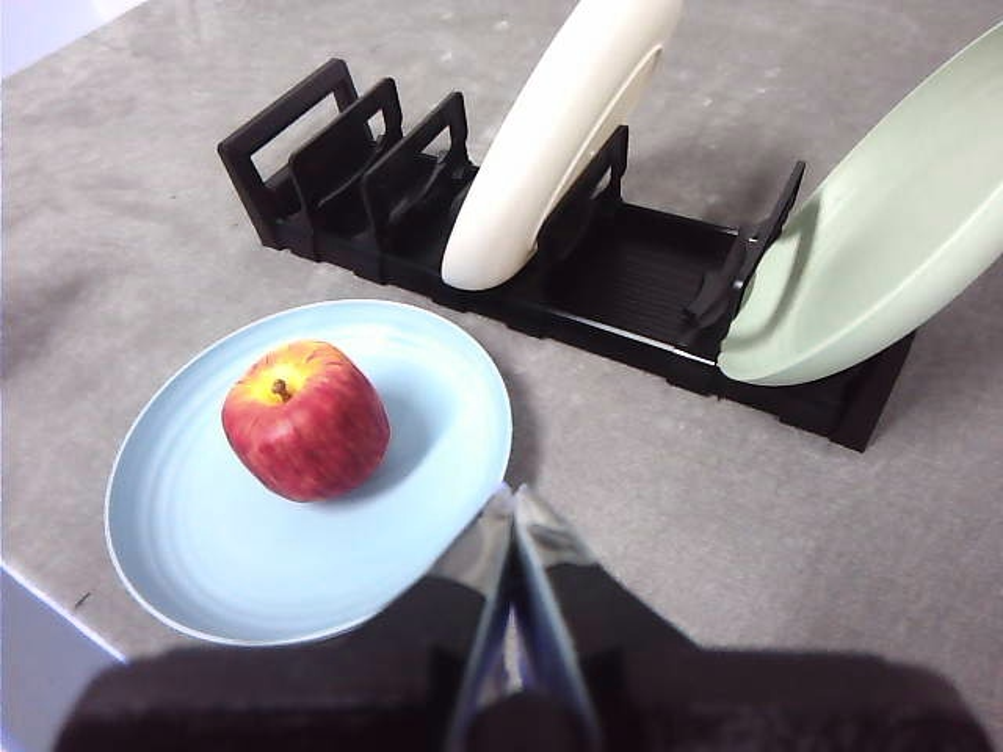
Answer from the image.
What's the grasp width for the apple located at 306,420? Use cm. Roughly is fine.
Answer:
~6 centimetres
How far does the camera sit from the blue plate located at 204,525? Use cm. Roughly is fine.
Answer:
~35 centimetres
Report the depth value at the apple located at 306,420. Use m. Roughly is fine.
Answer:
~0.31 metres
